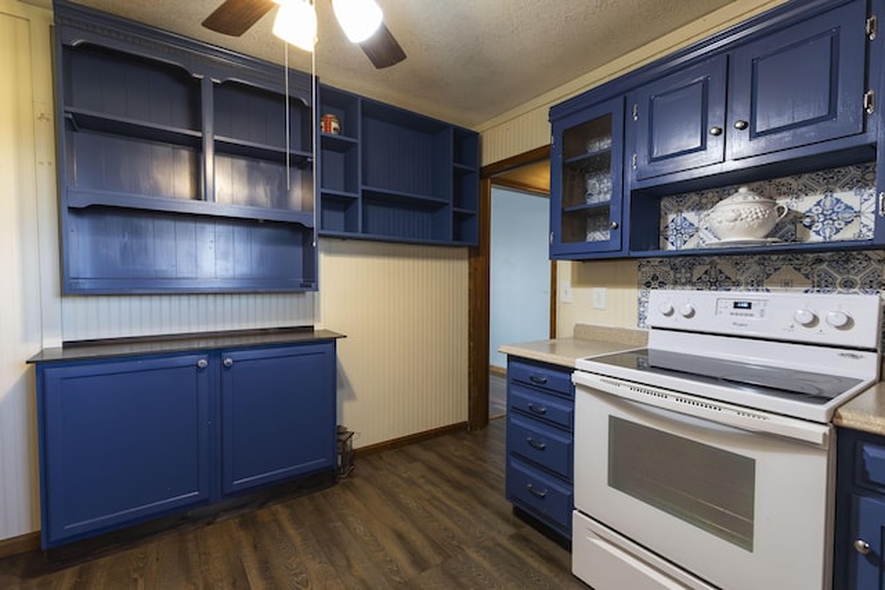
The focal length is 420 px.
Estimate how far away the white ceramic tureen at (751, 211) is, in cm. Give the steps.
Endpoints: (705, 214), (787, 214)
Physical size ≈ 30.8 cm
Size in the image = 787 − 705 = 82 px
Depth = focal length × physical size ÷ size in the image = 420 × 30.8 ÷ 82 = 157.8 cm
